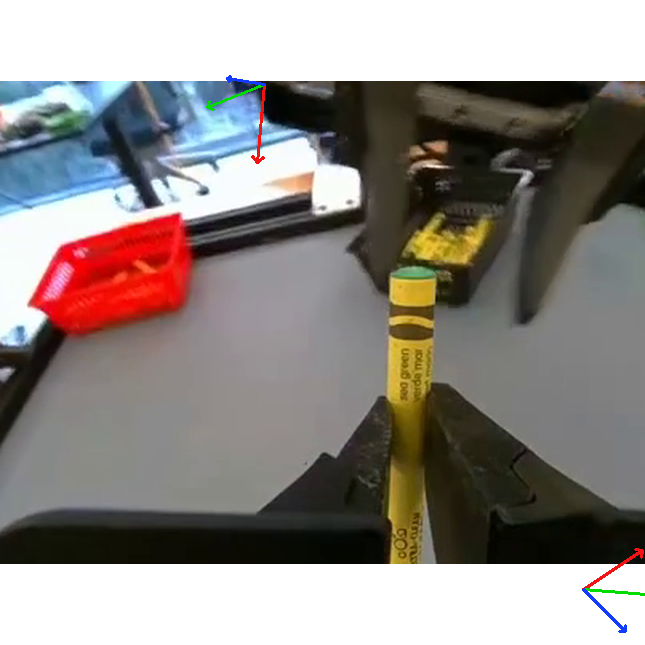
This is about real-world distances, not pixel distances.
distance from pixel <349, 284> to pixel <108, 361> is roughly 24.0 cm
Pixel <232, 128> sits 299.2 cm from the camera.
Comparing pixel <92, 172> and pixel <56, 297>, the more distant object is pixel <92, 172>.
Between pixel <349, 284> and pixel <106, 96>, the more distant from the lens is pixel <106, 96>.
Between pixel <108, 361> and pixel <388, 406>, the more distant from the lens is pixel <108, 361>.
